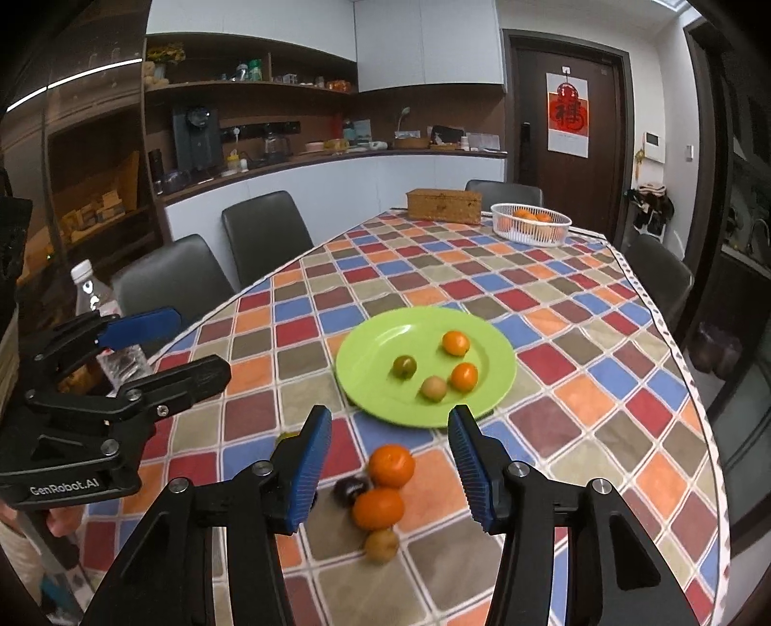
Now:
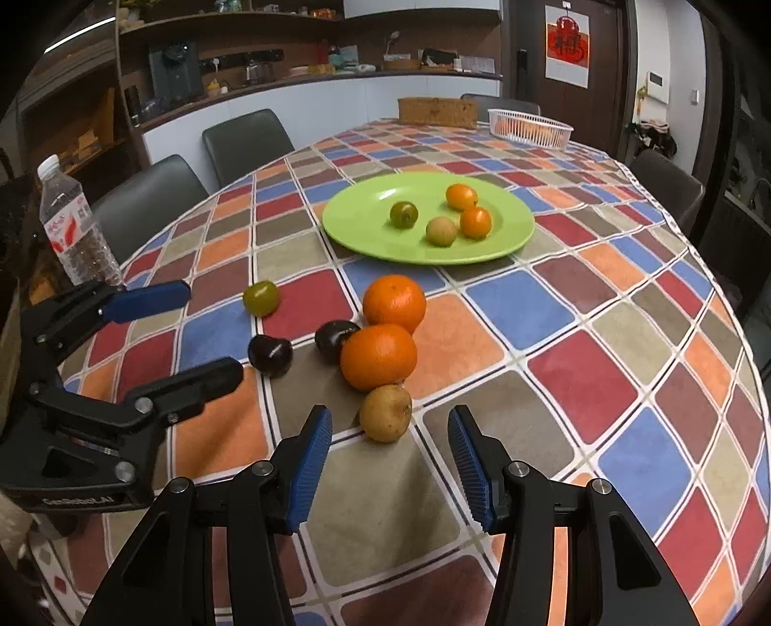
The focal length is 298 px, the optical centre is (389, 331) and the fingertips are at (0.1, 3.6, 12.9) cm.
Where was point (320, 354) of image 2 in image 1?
[337, 498]
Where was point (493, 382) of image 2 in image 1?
[459, 522]
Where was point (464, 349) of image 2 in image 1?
[441, 497]
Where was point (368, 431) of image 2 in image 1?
[369, 555]
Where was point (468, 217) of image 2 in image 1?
[457, 374]
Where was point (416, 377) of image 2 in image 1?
[404, 519]
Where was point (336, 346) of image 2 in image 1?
[349, 497]
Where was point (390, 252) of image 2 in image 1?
[391, 413]
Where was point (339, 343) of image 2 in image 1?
[352, 495]
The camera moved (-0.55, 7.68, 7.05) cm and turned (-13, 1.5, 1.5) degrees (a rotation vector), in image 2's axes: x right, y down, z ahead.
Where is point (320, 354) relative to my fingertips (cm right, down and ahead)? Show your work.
In image 1: (337, 498)
Lens distortion: too large to triangulate
Estimated depth ~ 18.8 cm
Right of the camera ~ -4.5 cm
Down from the camera ~ 1.5 cm
From the fingertips = (right, down, depth) - fingertips = (-4.5, 1.5, 18.8) - (0.1, 3.6, 12.9) = (-4.6, -2.1, 5.9) cm
Between the fingers? no
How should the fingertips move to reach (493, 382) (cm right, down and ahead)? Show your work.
In image 1: (459, 522)
Lens distortion: too large to triangulate
Estimated depth ~ 16.7 cm
Right of the camera ~ 6.1 cm
Down from the camera ~ 3.0 cm
From the fingertips = (right, down, depth) - fingertips = (6.1, 3.0, 16.7) - (0.1, 3.6, 12.9) = (6.0, -0.6, 3.8) cm
Between the fingers? no
